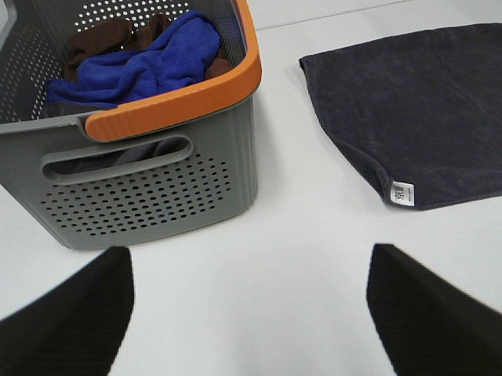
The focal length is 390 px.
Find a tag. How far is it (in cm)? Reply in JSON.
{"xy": [401, 191], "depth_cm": 42.7}
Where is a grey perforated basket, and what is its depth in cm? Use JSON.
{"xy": [198, 186], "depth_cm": 37.5}
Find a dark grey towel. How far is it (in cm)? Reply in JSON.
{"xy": [409, 105], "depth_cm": 53.9}
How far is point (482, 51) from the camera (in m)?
0.609
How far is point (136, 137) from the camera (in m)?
0.304
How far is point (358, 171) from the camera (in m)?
0.468
